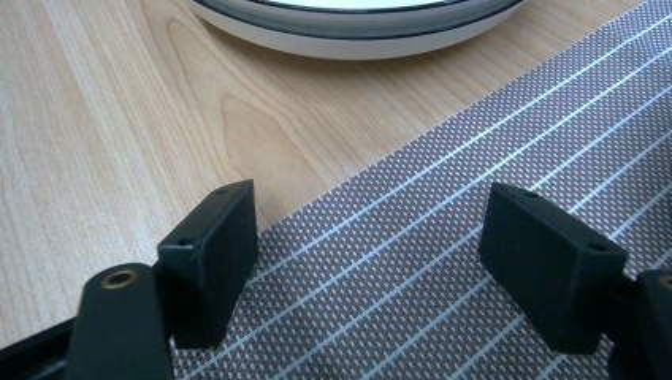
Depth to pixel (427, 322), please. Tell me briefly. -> Depth: 9.5 centimeters.
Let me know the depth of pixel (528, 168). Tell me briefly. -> Around 11.9 centimeters.
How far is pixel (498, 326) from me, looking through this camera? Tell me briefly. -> 9.4 centimeters.
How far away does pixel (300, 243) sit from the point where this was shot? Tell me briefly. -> Around 10.6 centimeters.
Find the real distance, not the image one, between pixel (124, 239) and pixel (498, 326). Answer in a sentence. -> I get 11.4 centimeters.
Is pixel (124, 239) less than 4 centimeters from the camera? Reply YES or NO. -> NO
